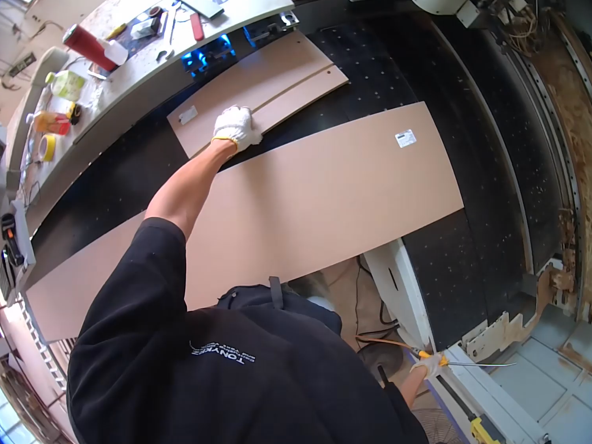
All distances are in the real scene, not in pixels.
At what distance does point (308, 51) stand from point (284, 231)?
1.790 ft

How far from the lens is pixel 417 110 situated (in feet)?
1.994

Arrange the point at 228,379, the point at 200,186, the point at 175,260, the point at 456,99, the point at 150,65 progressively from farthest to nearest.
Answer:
the point at 456,99 > the point at 150,65 > the point at 200,186 > the point at 175,260 > the point at 228,379

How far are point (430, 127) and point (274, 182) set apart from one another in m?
0.493

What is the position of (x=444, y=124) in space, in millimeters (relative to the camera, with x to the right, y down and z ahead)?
(459, -300, 608)

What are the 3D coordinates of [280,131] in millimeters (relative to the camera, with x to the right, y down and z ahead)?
(-44, -254, 648)

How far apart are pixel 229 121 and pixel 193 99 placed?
0.222 m

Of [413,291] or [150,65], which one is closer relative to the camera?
[150,65]

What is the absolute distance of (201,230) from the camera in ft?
2.120

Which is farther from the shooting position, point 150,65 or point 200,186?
point 150,65

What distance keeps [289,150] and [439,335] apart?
2.601 feet

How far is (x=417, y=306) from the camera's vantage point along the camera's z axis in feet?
2.236

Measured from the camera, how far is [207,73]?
2.109ft

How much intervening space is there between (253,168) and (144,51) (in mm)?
507

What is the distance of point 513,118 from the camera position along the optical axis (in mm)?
590

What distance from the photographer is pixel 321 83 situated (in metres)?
0.604

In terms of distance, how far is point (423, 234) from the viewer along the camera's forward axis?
648mm

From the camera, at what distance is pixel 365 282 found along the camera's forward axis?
146.8 cm

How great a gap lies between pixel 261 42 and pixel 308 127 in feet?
1.170

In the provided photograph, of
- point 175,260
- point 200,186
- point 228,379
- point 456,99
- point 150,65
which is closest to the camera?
point 228,379

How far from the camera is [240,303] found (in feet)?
1.882

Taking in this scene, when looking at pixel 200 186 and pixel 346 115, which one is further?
pixel 346 115

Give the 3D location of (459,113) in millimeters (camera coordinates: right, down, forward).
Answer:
(533, -353, 605)
